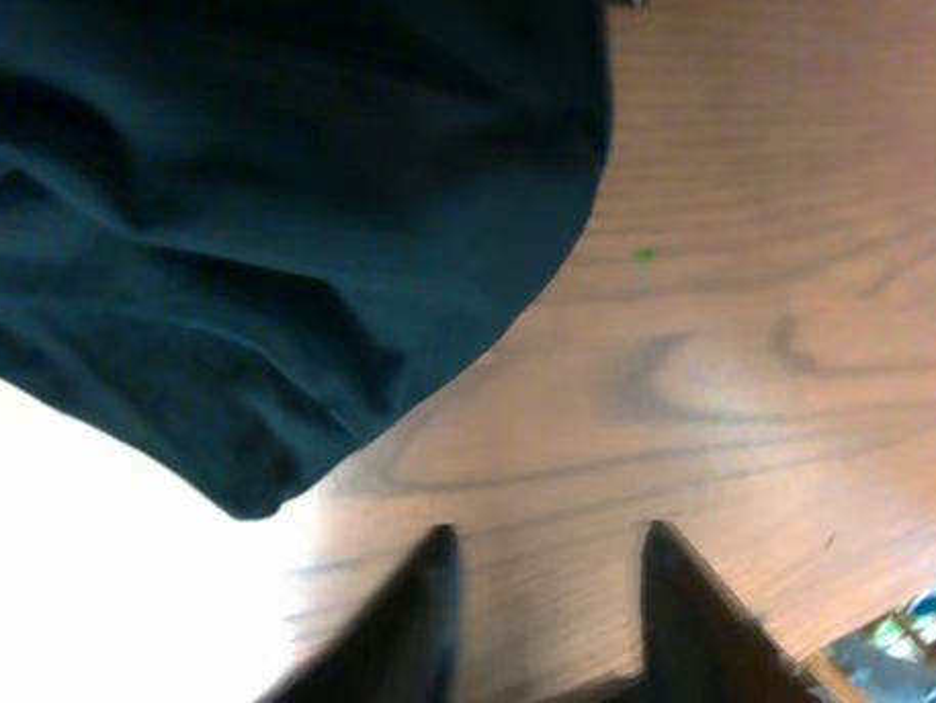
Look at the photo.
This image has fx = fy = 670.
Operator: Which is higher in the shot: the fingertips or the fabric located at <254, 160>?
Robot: the fabric located at <254, 160>
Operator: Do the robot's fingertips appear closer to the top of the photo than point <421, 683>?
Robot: yes
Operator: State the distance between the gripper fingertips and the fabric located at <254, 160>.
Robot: 4.4 inches
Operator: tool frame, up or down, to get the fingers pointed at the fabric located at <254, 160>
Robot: up
